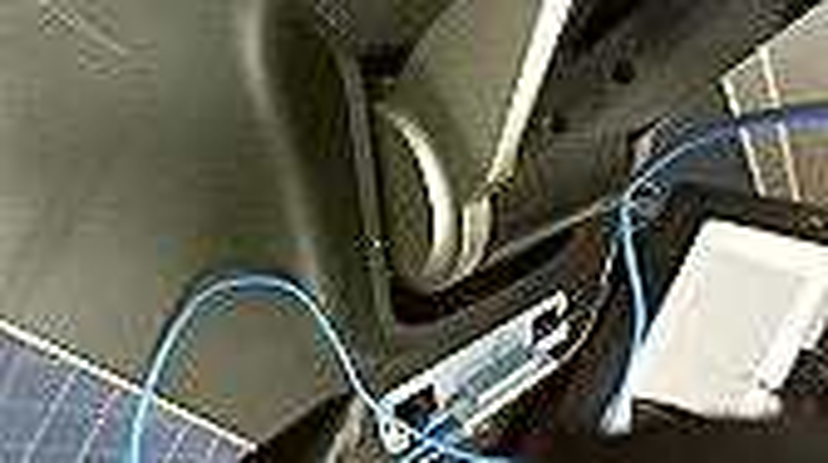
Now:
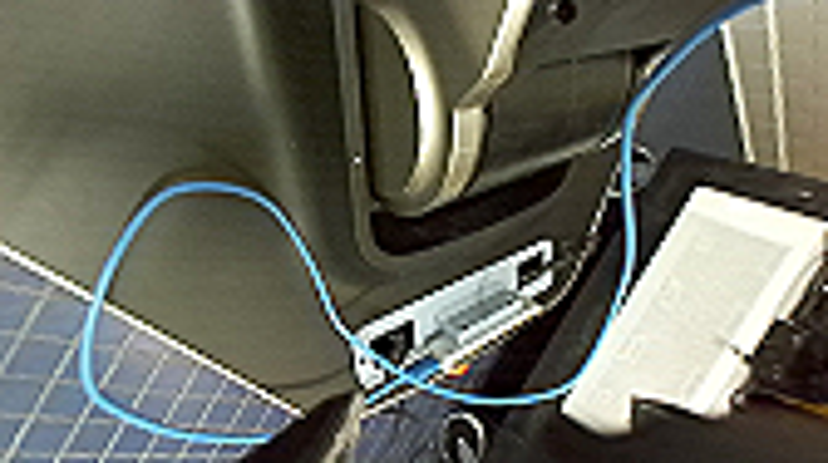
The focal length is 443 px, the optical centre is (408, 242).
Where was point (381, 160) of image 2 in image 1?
[398, 239]
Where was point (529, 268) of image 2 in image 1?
[543, 323]
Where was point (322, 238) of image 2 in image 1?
[345, 315]
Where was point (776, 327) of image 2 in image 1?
[803, 357]
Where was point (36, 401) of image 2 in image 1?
out of view
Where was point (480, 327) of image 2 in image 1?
[500, 386]
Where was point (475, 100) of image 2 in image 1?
[482, 195]
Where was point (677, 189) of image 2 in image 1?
[687, 222]
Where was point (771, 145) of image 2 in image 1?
[778, 169]
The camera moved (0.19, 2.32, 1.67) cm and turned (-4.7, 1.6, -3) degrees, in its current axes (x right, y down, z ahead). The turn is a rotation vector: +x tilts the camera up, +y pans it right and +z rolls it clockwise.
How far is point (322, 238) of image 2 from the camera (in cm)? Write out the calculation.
Match in image 1: (345, 315)
Lens distortion: small
Corrected for the turn = (345, 315) rotated by (4.7, -1.6, 3) degrees = (330, 275)
Shift in y = 275 - 238 = 37 px
Pixels from centre = 275 - 242 = 33 px
Depth = (focal length * move down - pixels from centre * move ahead) / shift = (443 * 2.32 - 33 * 1.67) / 37 = (1027.76 - 55.11) / 37 = 972.65 / 37 = 26.3 cm
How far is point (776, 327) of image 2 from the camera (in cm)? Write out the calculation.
Match in image 1: (803, 357)
Lens distortion: small
Corrected for the turn = (803, 357) rotated by (4.7, -1.6, 3) degrees = (769, 336)
Shift in y = 336 - 327 = 9 px, too small to triangulate
Depth ~ 81.6 cm
